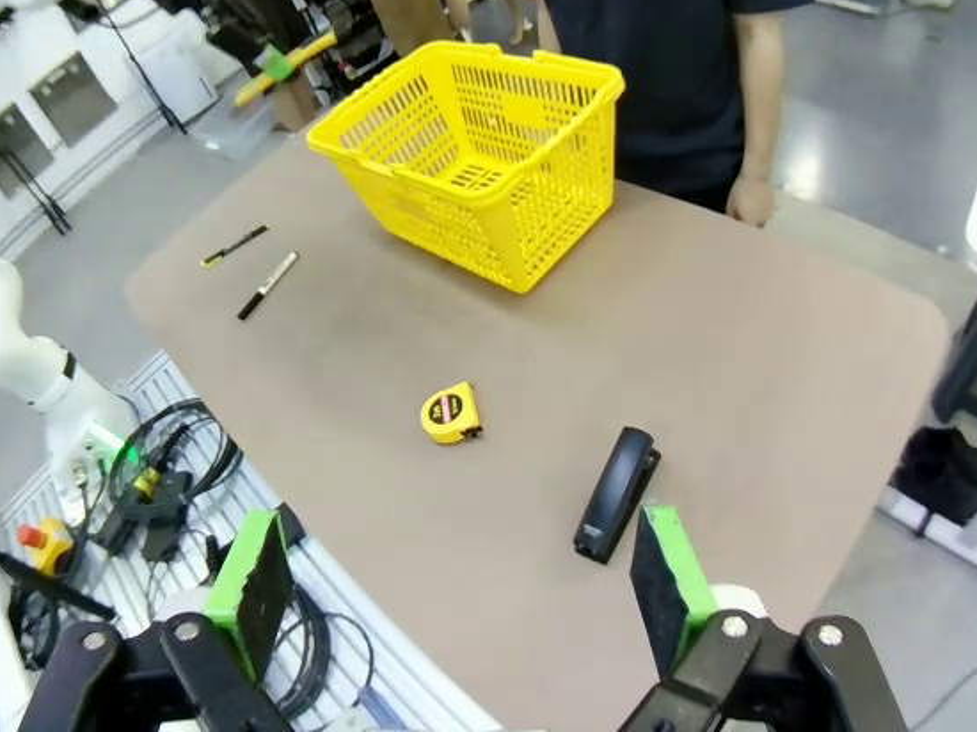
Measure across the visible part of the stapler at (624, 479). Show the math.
Actual size: about 11.9 cm
Opposite edges: (588, 558), (646, 432)
Size in pixels = sqrt((646 - 588)^2 + (558 - 432)^2) = 139 px
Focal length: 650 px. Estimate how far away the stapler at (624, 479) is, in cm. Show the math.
Distance from the camera = focal length * actual size / size in pixels = 650 * 11.9 / 139 = 55.6 cm
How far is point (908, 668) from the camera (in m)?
0.972
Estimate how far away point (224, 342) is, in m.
0.899
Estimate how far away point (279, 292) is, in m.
0.932
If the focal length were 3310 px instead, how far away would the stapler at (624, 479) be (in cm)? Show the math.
Distance from the camera = focal length * actual size / size in pixels = 3310 * 11.9 / 139 = 283.4 cm
